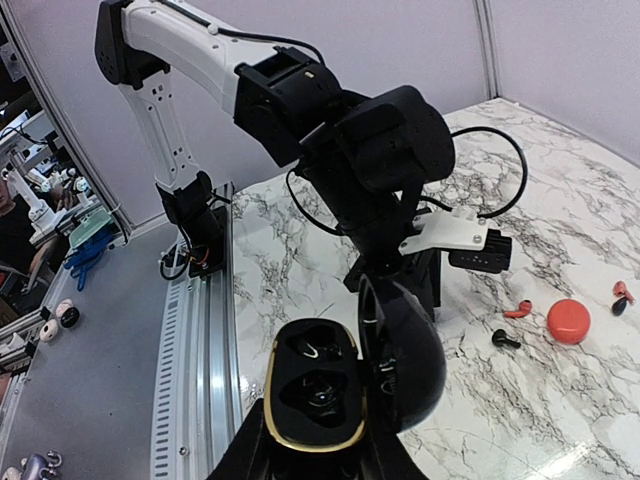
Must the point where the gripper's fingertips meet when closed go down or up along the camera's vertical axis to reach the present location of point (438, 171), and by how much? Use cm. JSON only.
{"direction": "up", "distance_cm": 9.7}

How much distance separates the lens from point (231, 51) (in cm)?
25.0

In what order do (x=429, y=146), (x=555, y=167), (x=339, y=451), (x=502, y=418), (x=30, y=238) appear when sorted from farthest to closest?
(x=30, y=238), (x=555, y=167), (x=502, y=418), (x=429, y=146), (x=339, y=451)

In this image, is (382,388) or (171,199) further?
(171,199)

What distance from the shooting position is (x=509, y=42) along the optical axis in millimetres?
637

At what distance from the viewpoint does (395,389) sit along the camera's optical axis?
0.222 ft

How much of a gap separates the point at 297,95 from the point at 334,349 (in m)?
0.20

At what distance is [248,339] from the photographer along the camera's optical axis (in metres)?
0.42

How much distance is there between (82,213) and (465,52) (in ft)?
4.33

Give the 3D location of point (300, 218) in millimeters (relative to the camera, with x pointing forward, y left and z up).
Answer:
(591, 18, 33)

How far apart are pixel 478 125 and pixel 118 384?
820mm

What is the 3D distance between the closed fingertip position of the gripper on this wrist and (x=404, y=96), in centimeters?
19.6

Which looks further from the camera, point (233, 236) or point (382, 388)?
point (233, 236)

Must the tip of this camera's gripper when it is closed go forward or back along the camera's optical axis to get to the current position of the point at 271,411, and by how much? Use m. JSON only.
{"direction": "back", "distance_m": 0.026}

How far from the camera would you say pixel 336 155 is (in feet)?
0.87

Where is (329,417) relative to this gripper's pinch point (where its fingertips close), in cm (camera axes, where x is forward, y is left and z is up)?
(-2.4, -0.3, 1.2)

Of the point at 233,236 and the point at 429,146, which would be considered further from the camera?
the point at 233,236

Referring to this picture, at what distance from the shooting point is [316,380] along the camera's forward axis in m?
0.08

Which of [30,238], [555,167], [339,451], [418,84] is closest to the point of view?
[339,451]

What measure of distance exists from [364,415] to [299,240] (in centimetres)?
47.7

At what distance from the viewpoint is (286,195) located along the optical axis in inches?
26.38

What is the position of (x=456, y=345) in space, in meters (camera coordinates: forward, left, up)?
(0.321, -0.149, -0.110)

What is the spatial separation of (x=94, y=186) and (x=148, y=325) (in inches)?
16.64

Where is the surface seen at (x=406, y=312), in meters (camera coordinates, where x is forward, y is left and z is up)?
(0.080, -0.023, -0.018)

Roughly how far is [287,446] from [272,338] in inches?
14.12

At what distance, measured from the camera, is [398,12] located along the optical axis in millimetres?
651

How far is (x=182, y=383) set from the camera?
1.291 feet
